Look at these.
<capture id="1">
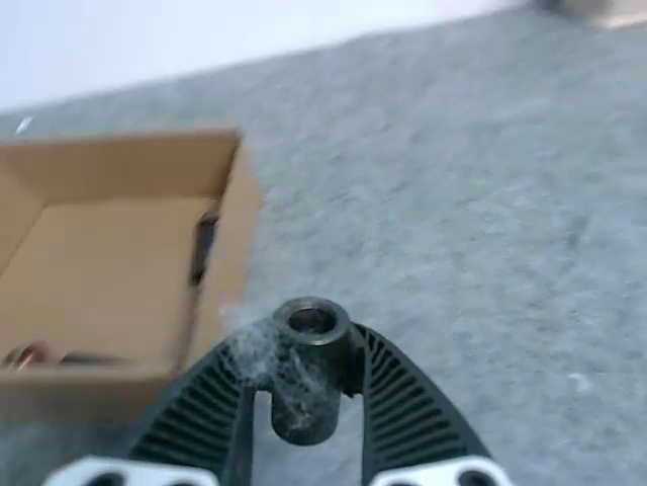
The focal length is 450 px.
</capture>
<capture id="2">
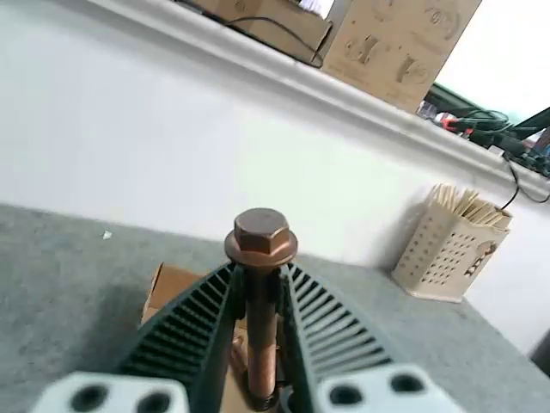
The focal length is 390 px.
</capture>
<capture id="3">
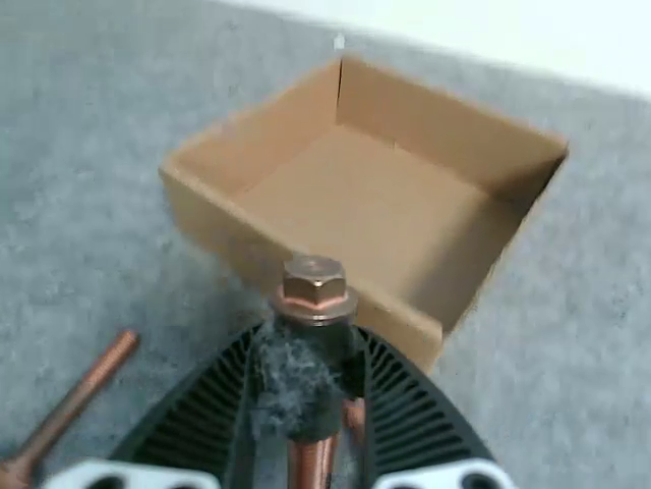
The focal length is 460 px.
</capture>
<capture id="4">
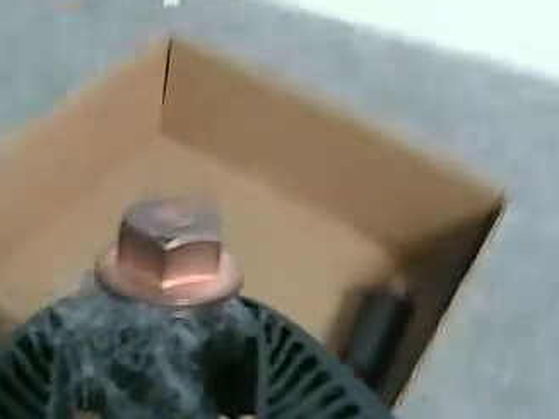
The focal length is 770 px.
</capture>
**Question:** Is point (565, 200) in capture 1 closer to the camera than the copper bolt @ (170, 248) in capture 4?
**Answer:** No

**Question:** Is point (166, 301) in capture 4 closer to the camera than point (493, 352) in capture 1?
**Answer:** Yes

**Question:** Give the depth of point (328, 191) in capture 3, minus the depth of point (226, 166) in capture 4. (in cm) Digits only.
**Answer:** -6.3

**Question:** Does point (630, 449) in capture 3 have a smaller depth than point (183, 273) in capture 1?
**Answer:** Yes

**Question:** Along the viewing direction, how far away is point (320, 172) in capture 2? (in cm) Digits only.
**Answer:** 56.2

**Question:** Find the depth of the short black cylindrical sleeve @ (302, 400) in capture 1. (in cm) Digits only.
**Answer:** 10.7

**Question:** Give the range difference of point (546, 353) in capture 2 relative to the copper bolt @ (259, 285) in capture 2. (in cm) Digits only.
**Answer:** 98.1

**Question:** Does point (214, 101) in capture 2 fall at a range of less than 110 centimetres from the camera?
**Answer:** Yes

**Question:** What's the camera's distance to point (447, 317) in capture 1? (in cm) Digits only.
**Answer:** 22.4

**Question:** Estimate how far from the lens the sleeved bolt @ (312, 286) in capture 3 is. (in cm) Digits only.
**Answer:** 10.0

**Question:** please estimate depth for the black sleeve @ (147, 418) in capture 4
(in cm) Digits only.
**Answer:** 10.5

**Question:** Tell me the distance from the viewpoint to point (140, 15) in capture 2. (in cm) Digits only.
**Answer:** 37.8

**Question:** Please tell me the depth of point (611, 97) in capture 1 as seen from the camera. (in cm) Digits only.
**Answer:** 32.2

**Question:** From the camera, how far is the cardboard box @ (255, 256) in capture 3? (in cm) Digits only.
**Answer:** 21.1

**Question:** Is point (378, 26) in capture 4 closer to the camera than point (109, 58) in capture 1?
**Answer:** No

